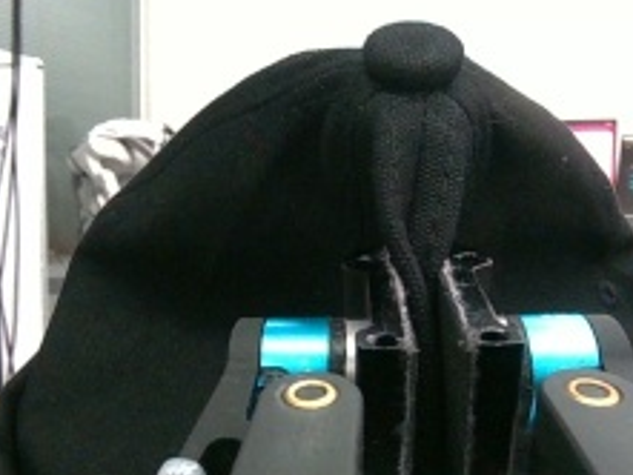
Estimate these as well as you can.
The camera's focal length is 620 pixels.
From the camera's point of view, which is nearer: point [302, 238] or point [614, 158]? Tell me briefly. Point [302, 238] is closer.
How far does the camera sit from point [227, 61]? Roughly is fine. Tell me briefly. 3.4 m from the camera.
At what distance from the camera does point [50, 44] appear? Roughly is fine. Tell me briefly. About 3.0 m.
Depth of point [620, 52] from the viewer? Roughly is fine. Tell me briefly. Point [620, 52] sits about 2.7 m away.
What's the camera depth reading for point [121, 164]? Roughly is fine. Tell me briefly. Maybe 3.0 m.
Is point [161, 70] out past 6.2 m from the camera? No.
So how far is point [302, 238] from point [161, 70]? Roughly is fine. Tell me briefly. My estimate is 3.6 m.
